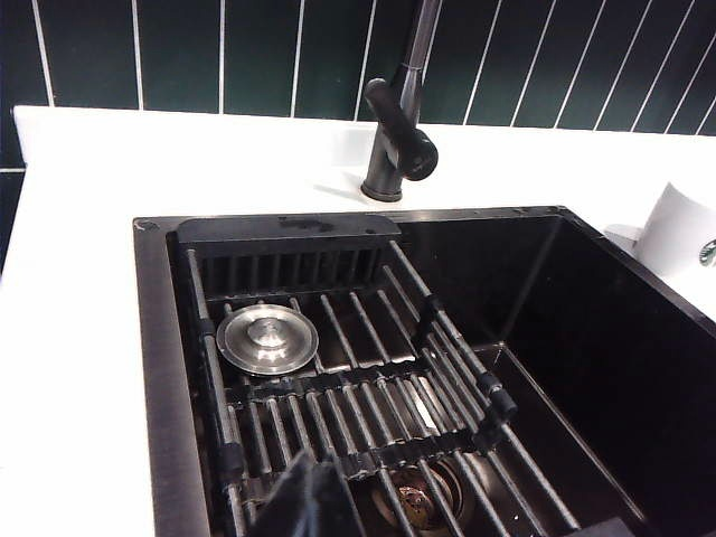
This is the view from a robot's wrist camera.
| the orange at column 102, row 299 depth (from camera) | Not found |
| foreground pick, the black roll-up rack at column 348, row 392 vs pixel column 331, row 226 | The black roll-up rack at column 348, row 392 |
| pixel column 587, row 75 depth value | 69.7 centimetres |
| round steel strainer lid (x, y) | column 266, row 339 |
